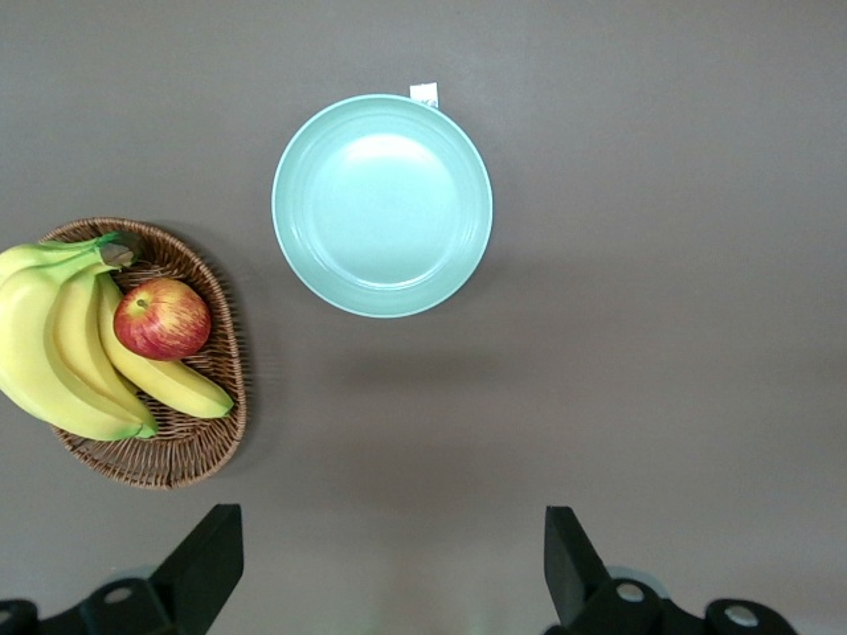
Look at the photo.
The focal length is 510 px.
* **fingertip move to the red-yellow apple at [160, 319]:** 22.3 cm to the left, then 4.1 cm up, then 28.5 cm forward
